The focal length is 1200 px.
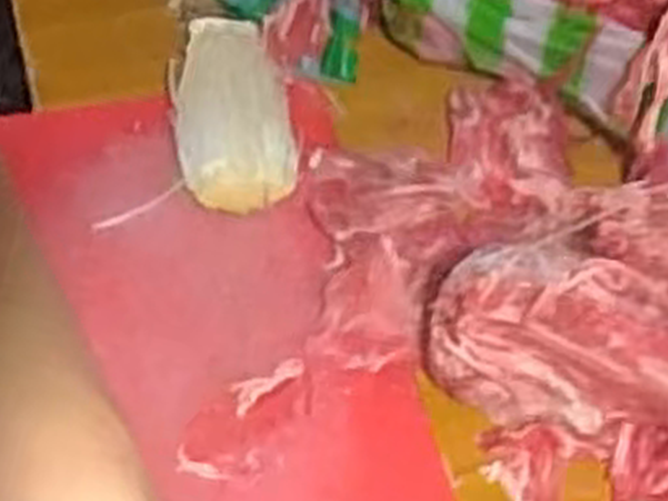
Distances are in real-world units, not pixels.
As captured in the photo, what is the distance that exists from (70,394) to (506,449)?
41.4cm

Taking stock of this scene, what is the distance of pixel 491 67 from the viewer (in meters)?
0.793

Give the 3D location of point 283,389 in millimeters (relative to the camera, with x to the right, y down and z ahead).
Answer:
(-28, 76, 661)

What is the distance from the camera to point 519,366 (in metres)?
0.642

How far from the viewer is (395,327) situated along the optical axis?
0.687 meters

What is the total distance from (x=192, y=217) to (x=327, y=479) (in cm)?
19.0

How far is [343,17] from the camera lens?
820mm

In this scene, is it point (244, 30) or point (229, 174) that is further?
point (244, 30)

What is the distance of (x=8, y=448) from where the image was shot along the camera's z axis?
11.06 inches

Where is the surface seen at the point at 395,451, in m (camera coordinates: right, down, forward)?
(0.033, 0.107, 0.645)

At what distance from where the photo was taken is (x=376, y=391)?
0.671m

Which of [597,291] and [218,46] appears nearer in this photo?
[597,291]

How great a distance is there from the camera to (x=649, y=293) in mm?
625

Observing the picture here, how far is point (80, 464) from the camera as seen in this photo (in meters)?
0.281

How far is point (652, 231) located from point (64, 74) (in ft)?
1.309

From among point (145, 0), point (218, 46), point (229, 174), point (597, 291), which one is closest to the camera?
point (597, 291)

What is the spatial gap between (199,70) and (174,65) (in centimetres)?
2.8

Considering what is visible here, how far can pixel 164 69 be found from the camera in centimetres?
80.2

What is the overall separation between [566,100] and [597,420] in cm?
22.0

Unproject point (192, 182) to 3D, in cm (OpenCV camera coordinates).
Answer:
(-8.5, -4.0, 71.4)

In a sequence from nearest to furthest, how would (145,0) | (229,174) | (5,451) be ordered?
(5,451) < (229,174) < (145,0)

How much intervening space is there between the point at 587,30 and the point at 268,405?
29.8 centimetres
